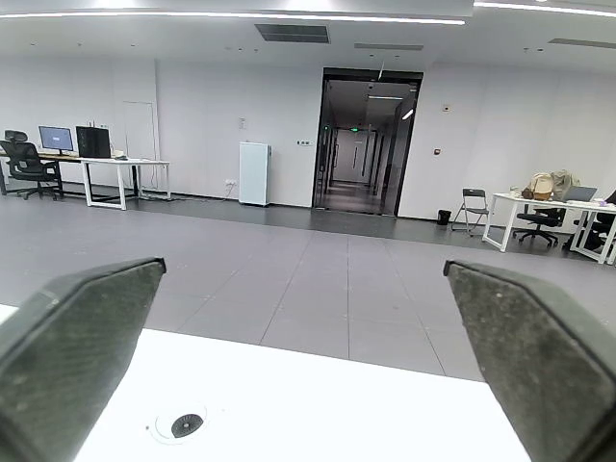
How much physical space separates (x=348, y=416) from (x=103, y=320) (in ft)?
1.029

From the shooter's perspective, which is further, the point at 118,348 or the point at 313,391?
the point at 313,391

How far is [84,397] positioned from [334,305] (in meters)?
2.158

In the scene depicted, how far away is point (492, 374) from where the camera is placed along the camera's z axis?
0.072 metres

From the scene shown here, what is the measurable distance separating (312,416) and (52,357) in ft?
1.013

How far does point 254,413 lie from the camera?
0.311 metres

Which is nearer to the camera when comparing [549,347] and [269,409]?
[549,347]

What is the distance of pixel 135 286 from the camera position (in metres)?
0.079

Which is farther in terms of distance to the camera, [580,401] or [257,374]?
[257,374]

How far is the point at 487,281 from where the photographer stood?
2.93 inches

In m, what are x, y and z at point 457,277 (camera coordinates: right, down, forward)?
(0.045, 0.009, 0.087)

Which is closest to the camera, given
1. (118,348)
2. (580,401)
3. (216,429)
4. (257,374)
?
(580,401)

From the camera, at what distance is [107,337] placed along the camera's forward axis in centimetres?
6.8

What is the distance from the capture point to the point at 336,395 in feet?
1.124

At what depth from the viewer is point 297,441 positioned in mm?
285

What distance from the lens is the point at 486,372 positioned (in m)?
0.074

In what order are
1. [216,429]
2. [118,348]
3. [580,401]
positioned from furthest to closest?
1. [216,429]
2. [118,348]
3. [580,401]

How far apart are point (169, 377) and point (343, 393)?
0.207 metres

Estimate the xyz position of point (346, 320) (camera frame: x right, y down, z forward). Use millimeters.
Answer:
(278, 492, 1986)

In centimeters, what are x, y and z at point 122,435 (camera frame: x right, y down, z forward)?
(-17.3, 17.8, 27.6)

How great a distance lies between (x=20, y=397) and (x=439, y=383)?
41.9 cm

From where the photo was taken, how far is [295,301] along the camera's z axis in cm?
216.6

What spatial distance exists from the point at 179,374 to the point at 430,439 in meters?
0.289
